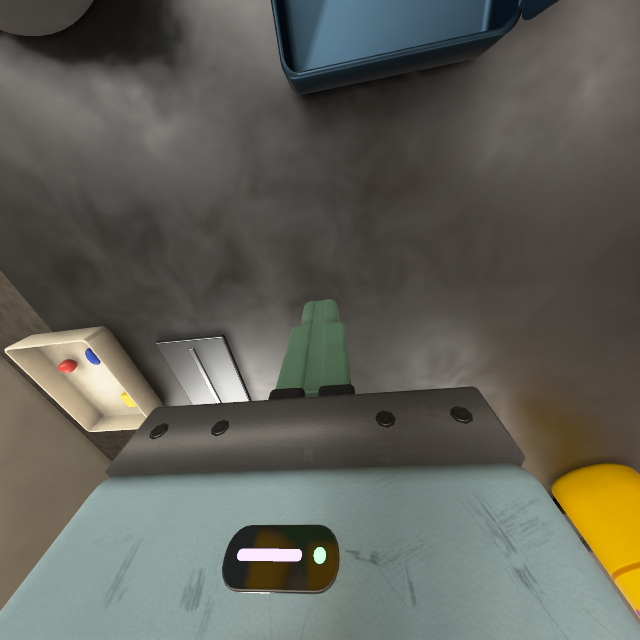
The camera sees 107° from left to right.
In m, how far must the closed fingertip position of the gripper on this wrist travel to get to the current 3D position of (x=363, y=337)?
0.11

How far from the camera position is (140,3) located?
0.14 m

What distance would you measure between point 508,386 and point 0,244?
21.14 inches

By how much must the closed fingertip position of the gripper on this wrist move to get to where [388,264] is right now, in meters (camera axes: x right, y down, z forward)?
(0.059, -0.049, 0.054)

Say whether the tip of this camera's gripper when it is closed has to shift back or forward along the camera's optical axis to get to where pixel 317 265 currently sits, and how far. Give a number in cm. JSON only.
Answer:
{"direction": "forward", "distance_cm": 5.7}

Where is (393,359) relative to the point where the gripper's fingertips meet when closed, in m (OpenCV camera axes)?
(0.080, 0.045, 0.108)

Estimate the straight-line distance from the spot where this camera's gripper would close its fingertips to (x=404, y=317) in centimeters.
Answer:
11.5

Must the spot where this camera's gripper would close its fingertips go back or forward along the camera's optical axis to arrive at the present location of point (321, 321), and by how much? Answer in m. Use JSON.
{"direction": "back", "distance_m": 0.030}

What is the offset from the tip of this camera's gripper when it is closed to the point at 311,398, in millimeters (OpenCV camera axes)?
(-5, 23, -87)

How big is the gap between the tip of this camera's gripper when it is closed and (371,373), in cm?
14.7

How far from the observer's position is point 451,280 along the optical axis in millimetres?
212

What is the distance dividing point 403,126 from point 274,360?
0.24 m

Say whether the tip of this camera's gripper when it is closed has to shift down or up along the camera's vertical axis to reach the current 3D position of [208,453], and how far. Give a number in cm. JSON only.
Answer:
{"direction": "down", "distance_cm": 3.3}

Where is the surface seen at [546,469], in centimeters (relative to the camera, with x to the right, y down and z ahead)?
(34.3, 22.7, 35.5)

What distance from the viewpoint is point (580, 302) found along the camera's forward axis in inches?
8.56

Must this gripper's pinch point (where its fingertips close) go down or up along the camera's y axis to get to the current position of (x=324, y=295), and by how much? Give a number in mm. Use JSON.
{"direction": "up", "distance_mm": 23}

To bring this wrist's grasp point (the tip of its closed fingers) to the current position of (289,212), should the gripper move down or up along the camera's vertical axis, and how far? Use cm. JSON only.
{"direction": "up", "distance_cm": 8.6}

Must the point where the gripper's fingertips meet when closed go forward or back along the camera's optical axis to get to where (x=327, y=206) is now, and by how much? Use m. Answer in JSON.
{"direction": "forward", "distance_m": 0.033}

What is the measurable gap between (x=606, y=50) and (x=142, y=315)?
15.84 inches

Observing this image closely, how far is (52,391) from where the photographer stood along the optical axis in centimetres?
27.8
